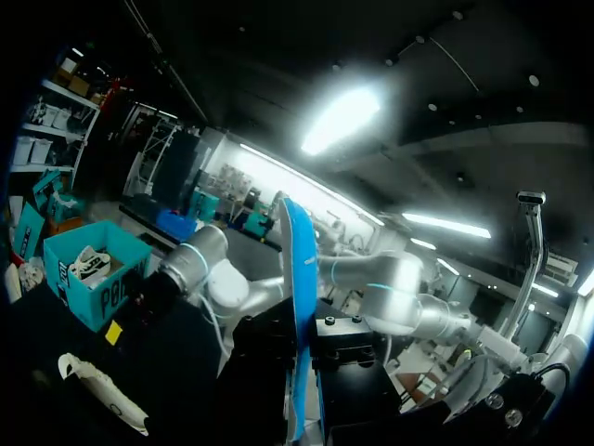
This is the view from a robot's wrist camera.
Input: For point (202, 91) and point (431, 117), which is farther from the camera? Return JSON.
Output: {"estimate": "point (202, 91)"}
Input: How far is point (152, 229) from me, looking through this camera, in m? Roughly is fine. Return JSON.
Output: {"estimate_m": 1.2}
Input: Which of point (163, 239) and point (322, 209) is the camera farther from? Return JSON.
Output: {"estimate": "point (322, 209)"}
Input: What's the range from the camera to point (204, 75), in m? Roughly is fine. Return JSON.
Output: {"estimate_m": 3.0}
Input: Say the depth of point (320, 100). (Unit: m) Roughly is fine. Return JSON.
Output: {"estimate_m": 2.8}
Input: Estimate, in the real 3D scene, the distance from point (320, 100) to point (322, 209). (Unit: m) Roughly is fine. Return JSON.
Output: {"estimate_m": 3.4}
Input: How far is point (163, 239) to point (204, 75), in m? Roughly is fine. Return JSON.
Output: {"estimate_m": 4.1}
